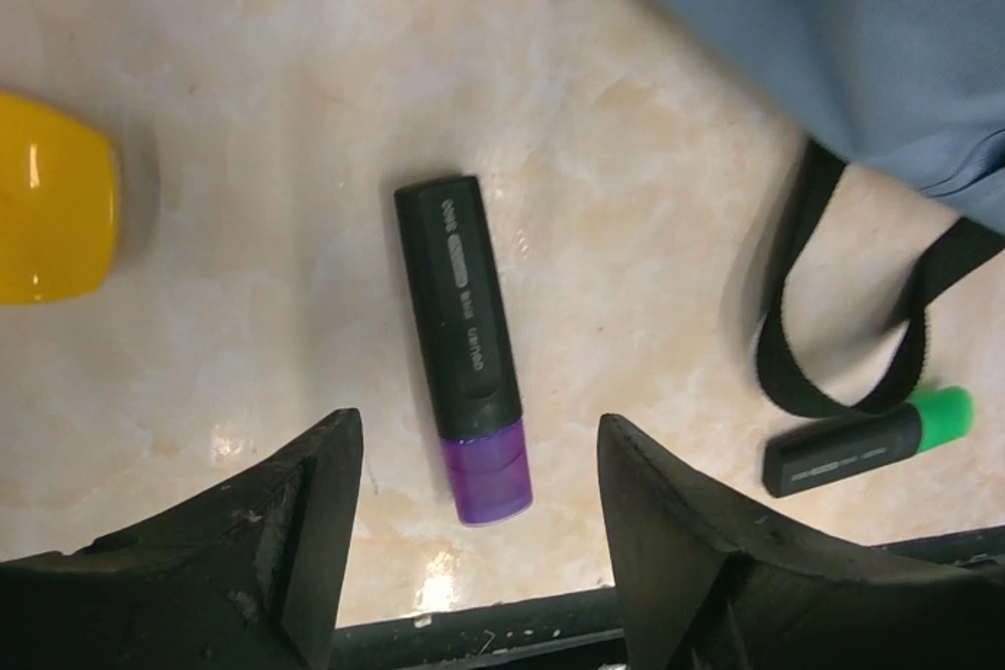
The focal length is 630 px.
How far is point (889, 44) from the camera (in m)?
0.139
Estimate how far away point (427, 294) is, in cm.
17.2
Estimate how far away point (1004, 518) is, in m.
0.352
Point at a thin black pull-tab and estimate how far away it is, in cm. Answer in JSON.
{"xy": [970, 243], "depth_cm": 25.6}
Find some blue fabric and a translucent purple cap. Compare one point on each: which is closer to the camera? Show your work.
Blue fabric: at (928, 86), depth ≈ 14.6 cm
Translucent purple cap: at (488, 461), depth ≈ 19.0 cm
Compare the depths: 14.6 < 19.0
Closer: blue fabric
